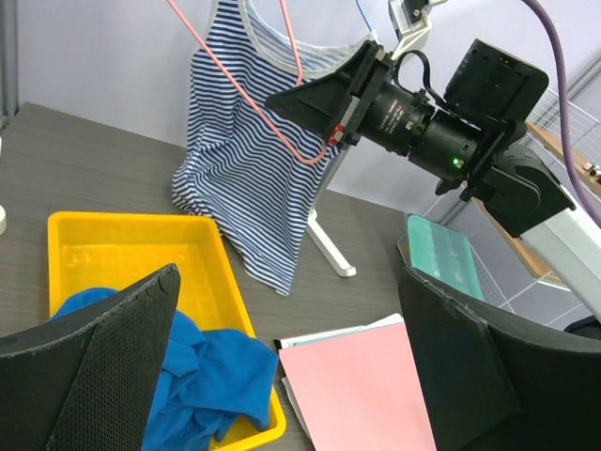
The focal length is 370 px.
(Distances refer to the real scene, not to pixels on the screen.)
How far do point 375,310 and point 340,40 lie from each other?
572 millimetres

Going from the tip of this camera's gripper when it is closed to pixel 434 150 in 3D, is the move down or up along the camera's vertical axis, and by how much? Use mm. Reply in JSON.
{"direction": "up", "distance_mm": 89}

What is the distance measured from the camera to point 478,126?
32.7 centimetres

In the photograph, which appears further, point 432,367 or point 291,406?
point 291,406

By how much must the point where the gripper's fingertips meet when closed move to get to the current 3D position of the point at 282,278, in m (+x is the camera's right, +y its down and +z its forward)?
(-0.033, 0.080, 0.560)

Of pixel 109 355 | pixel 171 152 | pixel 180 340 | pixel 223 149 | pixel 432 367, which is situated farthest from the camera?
pixel 171 152

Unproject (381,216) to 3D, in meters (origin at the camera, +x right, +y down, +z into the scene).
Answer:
(0.234, -0.032, 1.075)

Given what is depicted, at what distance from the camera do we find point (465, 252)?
0.979 m

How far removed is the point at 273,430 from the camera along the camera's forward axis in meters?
0.449

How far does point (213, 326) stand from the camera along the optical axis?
0.576 meters

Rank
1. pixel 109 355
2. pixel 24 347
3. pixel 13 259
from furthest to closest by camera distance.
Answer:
pixel 13 259
pixel 109 355
pixel 24 347

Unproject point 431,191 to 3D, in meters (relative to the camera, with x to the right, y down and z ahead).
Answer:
(0.406, -0.113, 1.148)

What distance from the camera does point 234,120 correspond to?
2.278 ft

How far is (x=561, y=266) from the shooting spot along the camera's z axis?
35.1 centimetres

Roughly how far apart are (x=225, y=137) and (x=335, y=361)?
0.458 meters

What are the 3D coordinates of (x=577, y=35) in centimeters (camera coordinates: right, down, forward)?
(64.4, -44.9, 85.2)

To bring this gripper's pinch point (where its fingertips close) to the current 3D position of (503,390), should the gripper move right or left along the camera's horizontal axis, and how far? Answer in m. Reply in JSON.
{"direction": "right", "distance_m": 0.047}

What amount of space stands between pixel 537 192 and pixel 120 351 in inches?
13.28

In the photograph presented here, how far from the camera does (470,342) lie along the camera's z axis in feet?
0.304

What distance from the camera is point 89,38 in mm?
676

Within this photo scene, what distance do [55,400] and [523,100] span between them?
1.165ft

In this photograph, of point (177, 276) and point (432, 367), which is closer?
point (432, 367)

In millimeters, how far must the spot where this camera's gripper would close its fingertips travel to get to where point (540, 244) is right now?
301

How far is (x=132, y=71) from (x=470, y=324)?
81.6cm

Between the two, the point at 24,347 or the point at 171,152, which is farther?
the point at 171,152

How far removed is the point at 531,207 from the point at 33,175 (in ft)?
2.379

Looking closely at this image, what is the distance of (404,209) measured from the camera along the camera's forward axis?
118.6 centimetres
